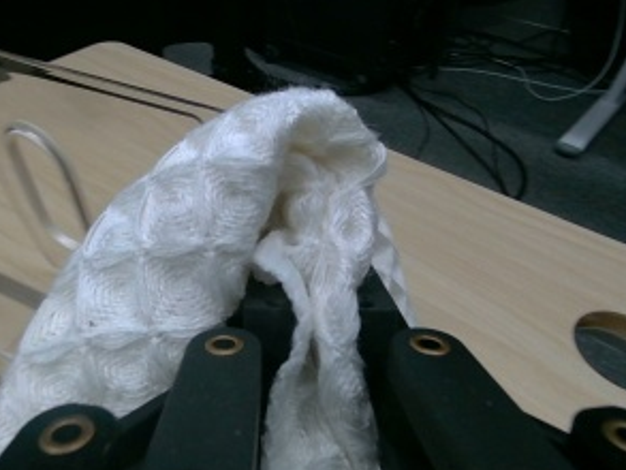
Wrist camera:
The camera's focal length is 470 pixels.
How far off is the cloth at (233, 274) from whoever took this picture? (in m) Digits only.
0.084

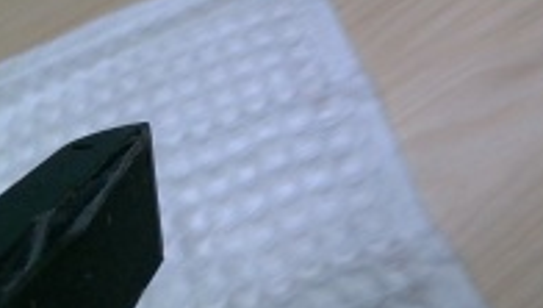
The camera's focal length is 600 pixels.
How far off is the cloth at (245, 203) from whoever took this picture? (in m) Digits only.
0.214

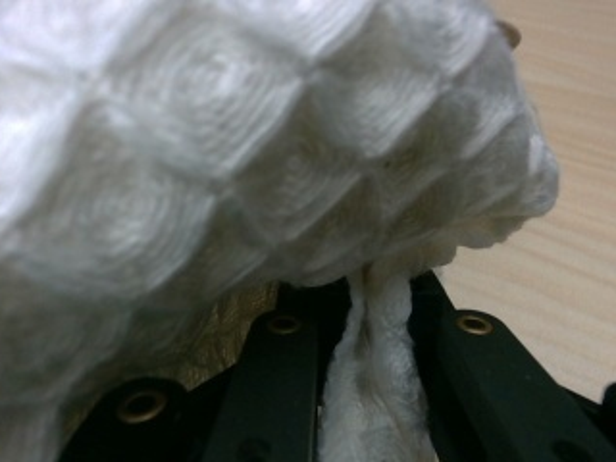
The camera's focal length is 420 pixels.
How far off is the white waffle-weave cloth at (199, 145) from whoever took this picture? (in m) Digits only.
0.049

